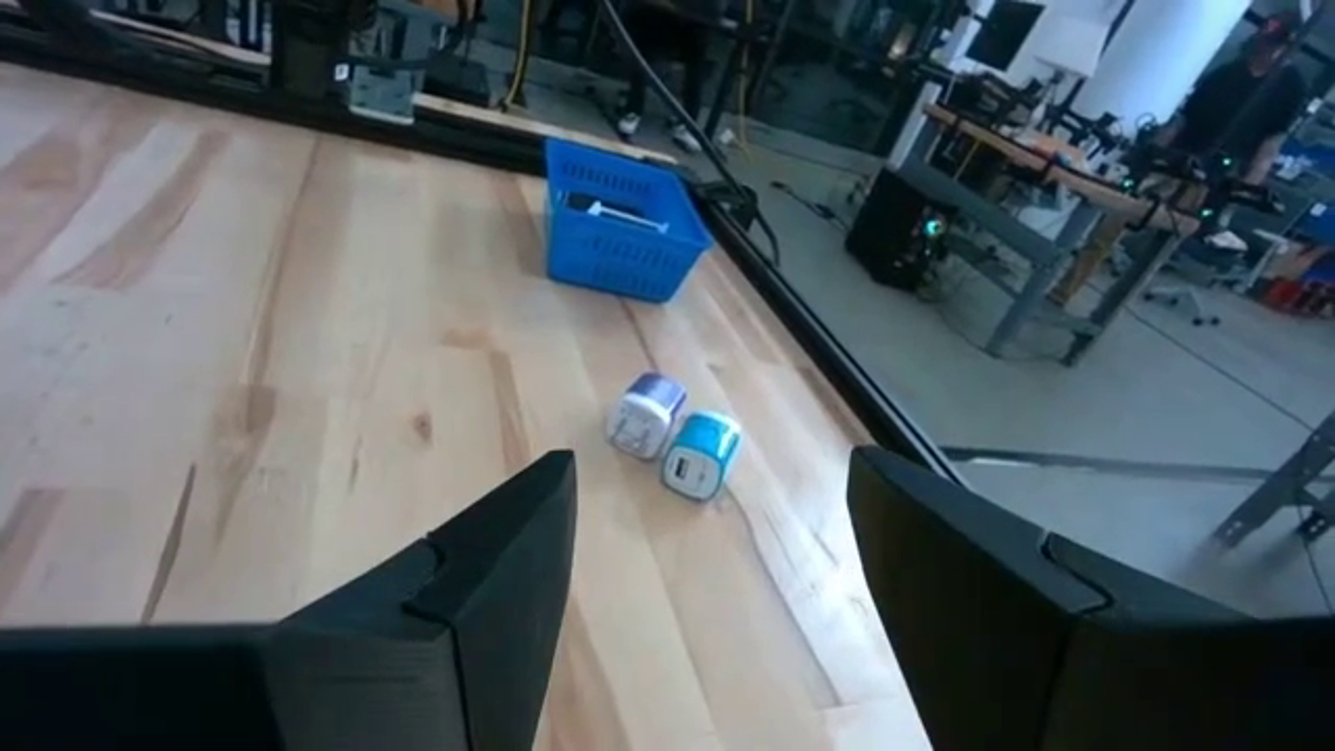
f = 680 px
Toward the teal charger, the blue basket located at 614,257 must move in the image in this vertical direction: down.
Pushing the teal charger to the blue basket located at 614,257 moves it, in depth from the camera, farther
